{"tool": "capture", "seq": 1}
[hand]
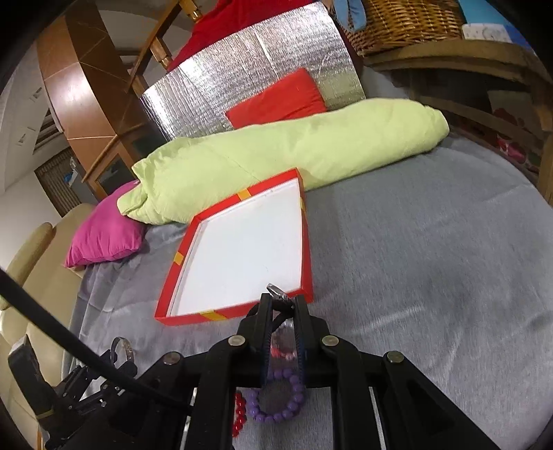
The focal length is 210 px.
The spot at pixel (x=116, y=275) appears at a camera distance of 57.3 centimetres.
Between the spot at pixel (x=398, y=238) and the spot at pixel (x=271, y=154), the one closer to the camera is the spot at pixel (x=398, y=238).
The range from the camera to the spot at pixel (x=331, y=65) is 64.1 centimetres.
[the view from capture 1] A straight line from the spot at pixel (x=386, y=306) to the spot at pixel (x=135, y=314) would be 45.8 centimetres long.
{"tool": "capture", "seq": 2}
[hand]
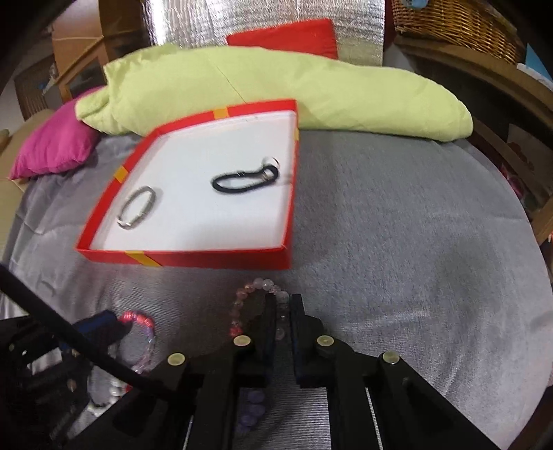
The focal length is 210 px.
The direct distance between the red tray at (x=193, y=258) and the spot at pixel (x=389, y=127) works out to 33.0 centimetres.
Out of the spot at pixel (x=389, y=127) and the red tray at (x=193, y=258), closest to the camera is the red tray at (x=193, y=258).
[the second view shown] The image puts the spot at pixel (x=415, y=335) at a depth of 12.0 centimetres.
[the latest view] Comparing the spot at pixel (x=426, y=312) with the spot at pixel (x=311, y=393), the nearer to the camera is the spot at pixel (x=311, y=393).
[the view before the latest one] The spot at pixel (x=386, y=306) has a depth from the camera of 18.2 centimetres.
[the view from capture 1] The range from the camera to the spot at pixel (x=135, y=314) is 36.0 centimetres.
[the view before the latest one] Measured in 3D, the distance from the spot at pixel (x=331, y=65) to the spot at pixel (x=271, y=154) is 66.7 centimetres.
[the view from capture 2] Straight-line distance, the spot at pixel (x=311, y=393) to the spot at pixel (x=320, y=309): 5.8 centimetres.
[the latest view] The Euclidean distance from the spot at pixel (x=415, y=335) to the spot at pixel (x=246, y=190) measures 18.9 centimetres.
